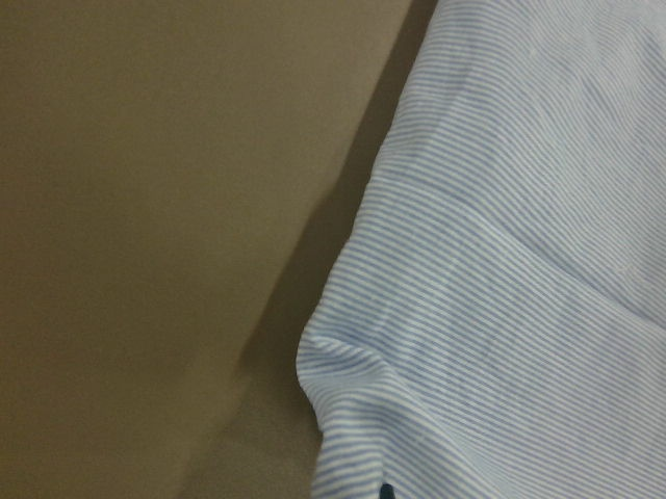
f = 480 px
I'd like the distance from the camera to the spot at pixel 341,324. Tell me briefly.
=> In this image, the depth of the spot at pixel 341,324 is roughly 15.7 cm.
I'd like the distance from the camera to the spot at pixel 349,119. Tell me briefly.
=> In this image, the depth of the spot at pixel 349,119 is roughly 19.2 cm.
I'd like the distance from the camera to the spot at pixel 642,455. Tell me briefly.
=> In this image, the depth of the spot at pixel 642,455 is roughly 21.8 cm.
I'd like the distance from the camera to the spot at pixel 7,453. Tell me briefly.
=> In this image, the depth of the spot at pixel 7,453 is roughly 14.6 cm.
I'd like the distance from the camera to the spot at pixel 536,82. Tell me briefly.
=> In this image, the depth of the spot at pixel 536,82 is roughly 19.3 cm.
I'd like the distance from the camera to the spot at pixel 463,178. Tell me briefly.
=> In this image, the depth of the spot at pixel 463,178 is roughly 17.7 cm.
